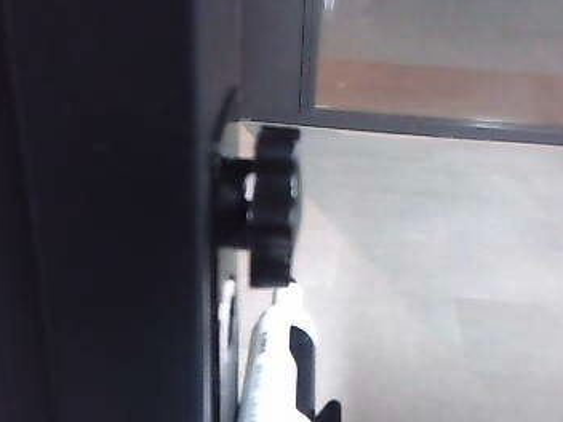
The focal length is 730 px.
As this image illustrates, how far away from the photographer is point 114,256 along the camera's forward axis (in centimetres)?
9.0

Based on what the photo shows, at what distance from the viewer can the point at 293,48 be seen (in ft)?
8.696

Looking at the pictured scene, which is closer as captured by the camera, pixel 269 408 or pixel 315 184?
pixel 269 408

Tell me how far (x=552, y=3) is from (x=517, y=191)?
65.2cm

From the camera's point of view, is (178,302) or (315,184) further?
(315,184)

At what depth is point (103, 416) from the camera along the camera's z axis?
100 mm

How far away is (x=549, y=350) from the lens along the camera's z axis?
1.581 m

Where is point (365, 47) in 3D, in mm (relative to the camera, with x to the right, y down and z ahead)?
(298, -577, 2617)

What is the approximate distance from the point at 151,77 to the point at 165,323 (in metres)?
0.032

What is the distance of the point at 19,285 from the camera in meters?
0.094

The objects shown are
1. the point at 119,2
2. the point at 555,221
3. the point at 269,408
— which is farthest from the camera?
the point at 555,221

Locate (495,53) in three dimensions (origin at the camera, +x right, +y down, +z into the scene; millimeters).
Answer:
(747, -549, 2574)

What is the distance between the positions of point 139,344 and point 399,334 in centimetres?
156.4

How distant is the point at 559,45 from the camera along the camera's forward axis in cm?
253.8

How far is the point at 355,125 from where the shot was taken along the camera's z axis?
2746 mm

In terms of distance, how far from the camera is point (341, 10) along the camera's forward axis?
2.577 meters

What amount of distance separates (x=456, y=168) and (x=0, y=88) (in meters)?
2.515

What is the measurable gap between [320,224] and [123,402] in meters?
1.996

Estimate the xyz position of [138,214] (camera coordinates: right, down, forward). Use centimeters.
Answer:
(-1.7, 0.1, 8.8)

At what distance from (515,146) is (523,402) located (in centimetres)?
150.7

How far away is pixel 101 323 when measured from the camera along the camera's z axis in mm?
95

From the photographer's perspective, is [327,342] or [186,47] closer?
[186,47]

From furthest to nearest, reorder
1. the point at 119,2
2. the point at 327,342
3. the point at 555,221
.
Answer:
the point at 555,221, the point at 327,342, the point at 119,2
